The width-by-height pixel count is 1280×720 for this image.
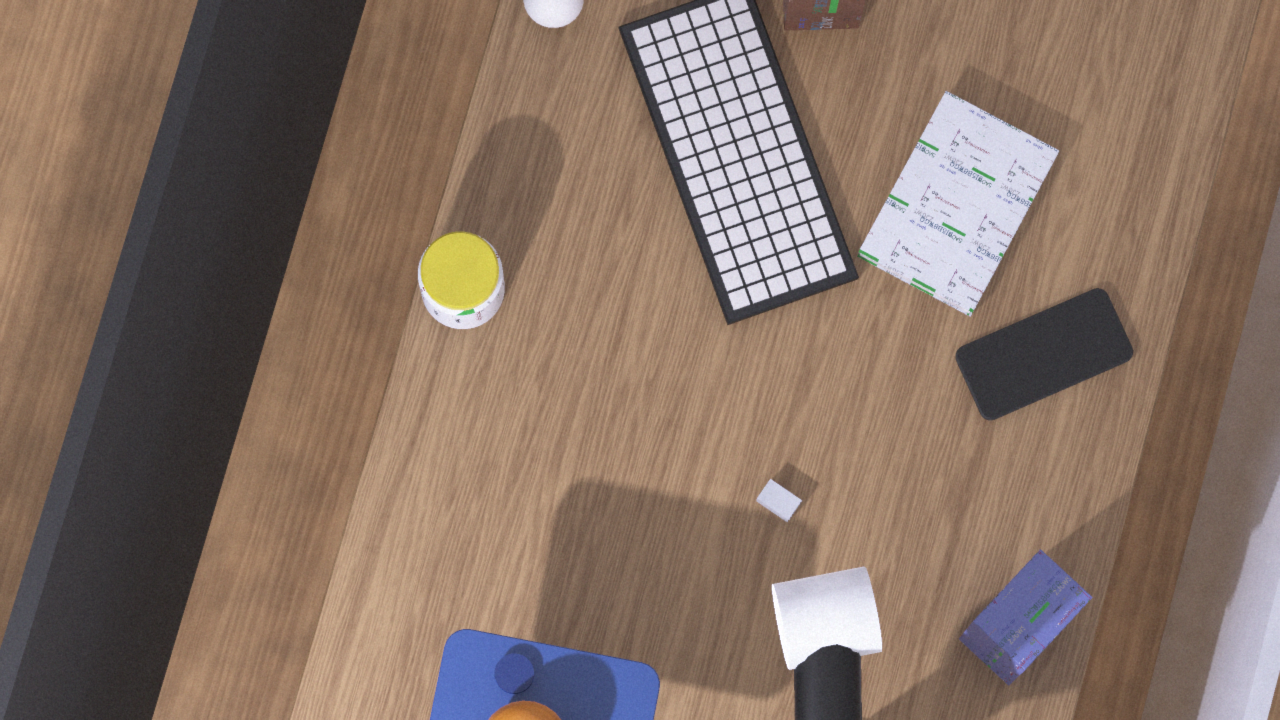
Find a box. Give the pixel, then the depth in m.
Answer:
[1025,617], 3.804 m

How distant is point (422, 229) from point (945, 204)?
86.1 cm

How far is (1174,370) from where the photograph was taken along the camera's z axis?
4.669 m

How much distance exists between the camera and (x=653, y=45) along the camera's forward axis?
4.030m

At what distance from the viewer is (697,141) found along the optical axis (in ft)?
13.175

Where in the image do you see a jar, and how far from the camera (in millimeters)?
[461, 280], 3909 millimeters

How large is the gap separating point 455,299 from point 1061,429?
0.578m

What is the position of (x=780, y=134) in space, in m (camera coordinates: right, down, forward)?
(0.131, -0.211, 4.017)

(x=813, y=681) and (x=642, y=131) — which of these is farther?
(x=642, y=131)

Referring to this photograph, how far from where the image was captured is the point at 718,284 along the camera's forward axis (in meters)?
3.996

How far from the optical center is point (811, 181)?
4.010m

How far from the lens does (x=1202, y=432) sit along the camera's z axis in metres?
4.658

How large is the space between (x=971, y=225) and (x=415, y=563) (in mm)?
604

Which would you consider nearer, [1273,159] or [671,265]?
[671,265]

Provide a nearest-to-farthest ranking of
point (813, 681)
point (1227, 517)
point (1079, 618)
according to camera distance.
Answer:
point (813, 681) → point (1079, 618) → point (1227, 517)

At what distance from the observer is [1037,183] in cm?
400.6

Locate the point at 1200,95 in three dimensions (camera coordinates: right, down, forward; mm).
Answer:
(527, -249, 4044)

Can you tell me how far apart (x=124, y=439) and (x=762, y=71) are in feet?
2.269

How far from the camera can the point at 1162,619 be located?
15.170 feet
